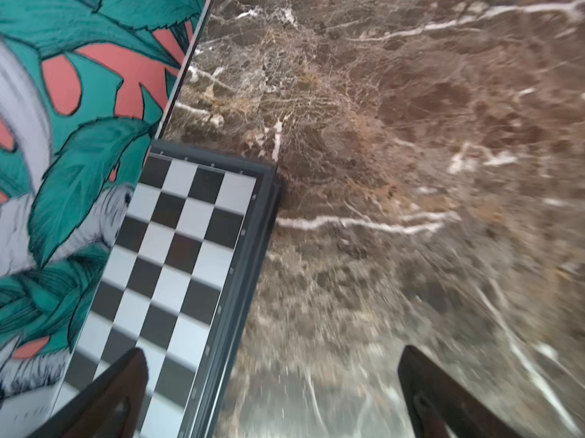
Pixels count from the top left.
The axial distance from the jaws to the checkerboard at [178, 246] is 0.111m.
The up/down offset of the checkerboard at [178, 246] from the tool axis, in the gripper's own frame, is 0.026m down.
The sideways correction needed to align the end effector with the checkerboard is 0.073m to the left.
